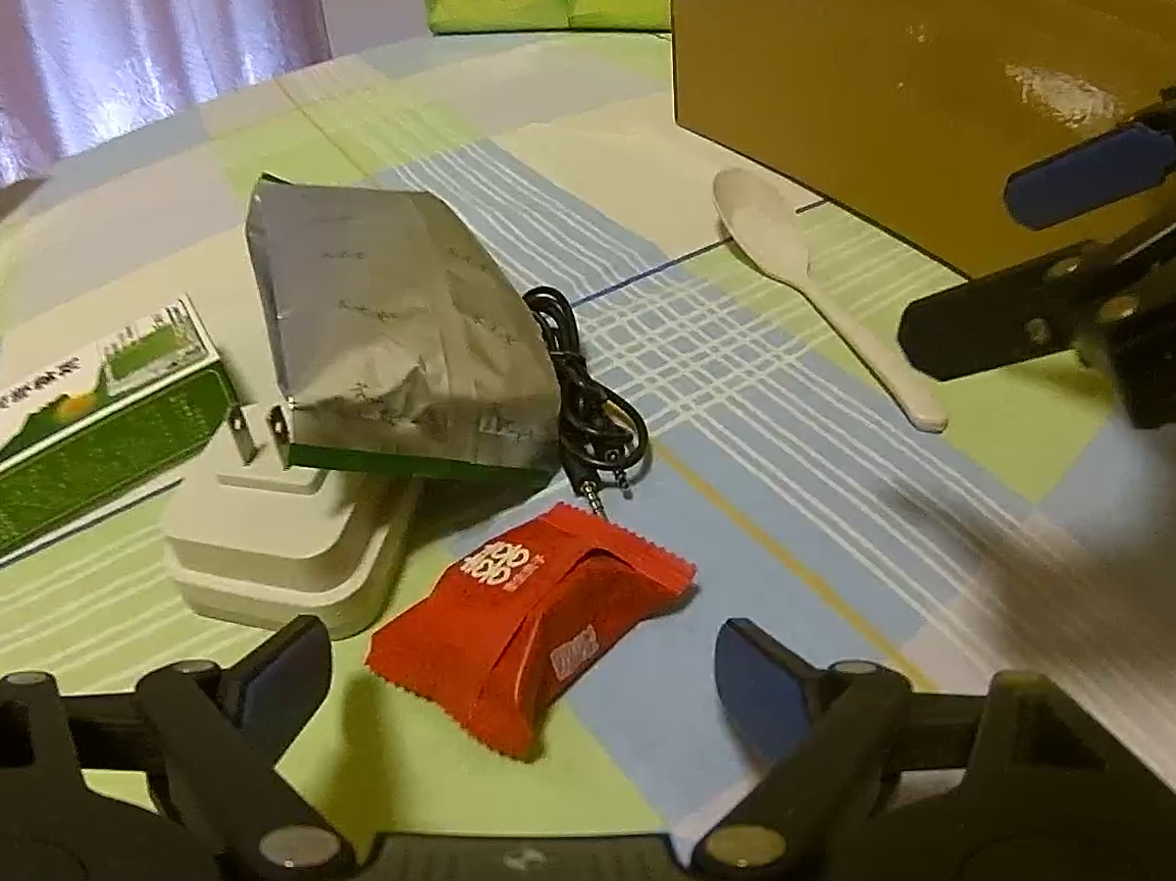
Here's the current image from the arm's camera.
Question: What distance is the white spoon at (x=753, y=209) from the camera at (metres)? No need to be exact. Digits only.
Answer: 0.31

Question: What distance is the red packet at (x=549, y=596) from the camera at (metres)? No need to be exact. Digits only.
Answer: 0.17

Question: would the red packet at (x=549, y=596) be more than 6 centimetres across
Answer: no

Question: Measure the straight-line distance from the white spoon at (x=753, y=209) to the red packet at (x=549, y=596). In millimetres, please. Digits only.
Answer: 218

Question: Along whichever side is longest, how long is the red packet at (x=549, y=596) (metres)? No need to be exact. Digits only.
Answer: 0.06

